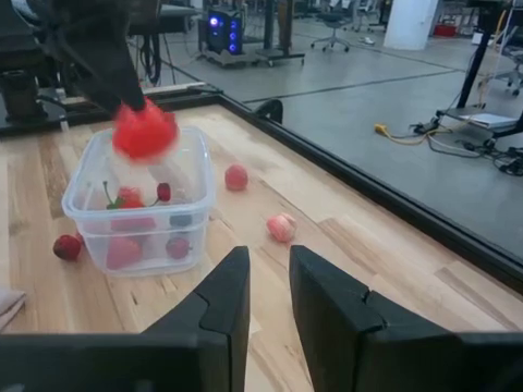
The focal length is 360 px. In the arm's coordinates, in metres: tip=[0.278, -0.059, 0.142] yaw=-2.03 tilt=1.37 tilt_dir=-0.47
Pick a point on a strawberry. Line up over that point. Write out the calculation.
Strawberry: at (68, 245)
Where the gripper would land: below the image
Error right in the image ~ -0.162 m
Error up in the image ~ 0.179 m
Image right, in the arm's axes = (cos(yaw), sin(yaw)) = (cos(-2.03), sin(-2.03)) = (-0.443, -0.896)
Image up, in the arm's axes = (-sin(yaw), cos(yaw)) = (0.896, -0.443)
Move = error right * image right + error up * image up = -0.162 * (-0.443, -0.896) + 0.179 * (0.896, -0.443) = (0.232, 0.066) m
Target = tip + move = (0.278, -0.059) + (0.232, 0.066) = (0.510, 0.007) m
Distance to move = sqrt(0.232**2 + 0.066**2) = 0.241 m
Lined up before moving (within 0.02 m)? 0.241 >= 0.02, so no
